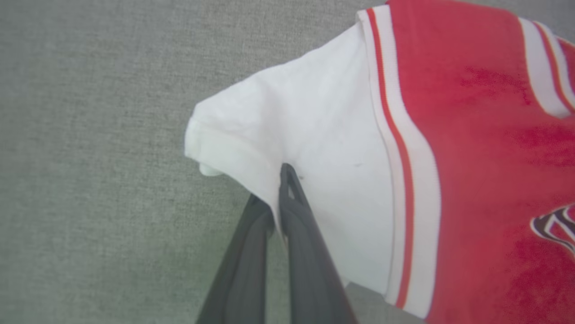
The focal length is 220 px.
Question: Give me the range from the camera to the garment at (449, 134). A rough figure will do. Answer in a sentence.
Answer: Looking through the camera, the garment at (449, 134) is about 5 in away.

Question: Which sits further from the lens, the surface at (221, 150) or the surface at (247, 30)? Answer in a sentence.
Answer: Out of the surface at (247, 30) and the surface at (221, 150), the one further from the camera is the surface at (247, 30).

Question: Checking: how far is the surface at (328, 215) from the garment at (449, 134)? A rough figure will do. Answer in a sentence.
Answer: Measured point to point, the surface at (328, 215) and the garment at (449, 134) are 3 in apart.

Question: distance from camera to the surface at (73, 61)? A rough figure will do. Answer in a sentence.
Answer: The distance between the lens and the surface at (73, 61) is 4 in.

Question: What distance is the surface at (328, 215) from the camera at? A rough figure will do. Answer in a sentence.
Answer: From the lens, the surface at (328, 215) is about 4 in away.

